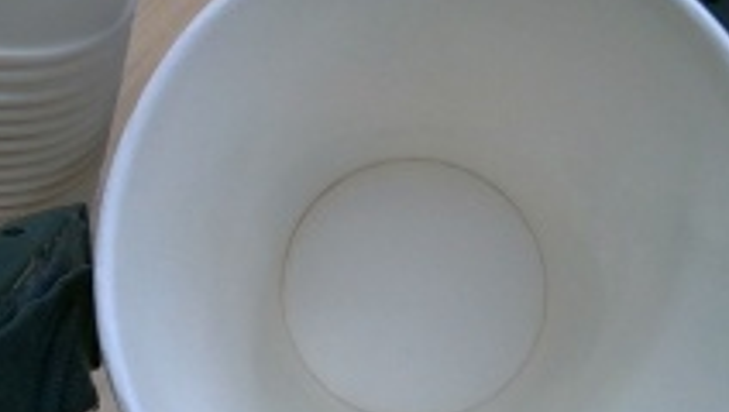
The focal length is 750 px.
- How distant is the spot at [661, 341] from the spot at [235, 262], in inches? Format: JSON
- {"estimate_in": 2.4}
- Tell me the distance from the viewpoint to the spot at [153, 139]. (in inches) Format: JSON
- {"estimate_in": 3.5}
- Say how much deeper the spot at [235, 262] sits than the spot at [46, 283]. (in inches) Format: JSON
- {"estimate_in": 1.4}
